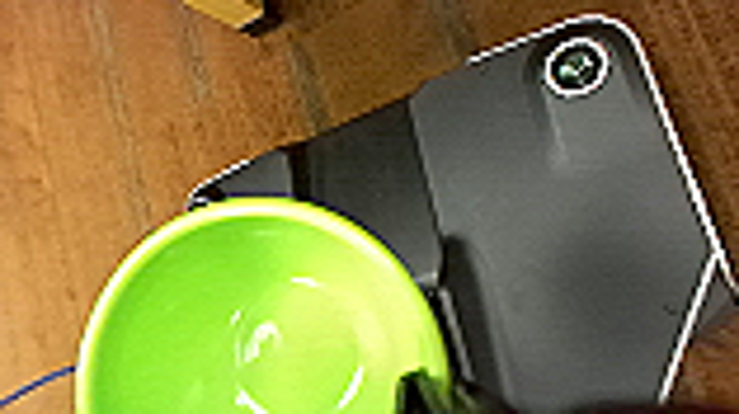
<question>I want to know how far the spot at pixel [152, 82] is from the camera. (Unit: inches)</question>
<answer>Somewhere near 43.9 in.</answer>
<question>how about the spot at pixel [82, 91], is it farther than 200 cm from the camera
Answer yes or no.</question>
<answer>No.</answer>
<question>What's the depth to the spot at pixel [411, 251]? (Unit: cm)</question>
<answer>Approximately 50.5 cm.</answer>
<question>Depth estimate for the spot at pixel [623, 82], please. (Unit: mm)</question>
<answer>Somewhere near 396 mm.</answer>
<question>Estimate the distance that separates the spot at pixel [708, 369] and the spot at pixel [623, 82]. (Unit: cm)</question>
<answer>Around 46.0 cm.</answer>
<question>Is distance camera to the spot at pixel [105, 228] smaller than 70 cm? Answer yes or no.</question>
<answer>No.</answer>
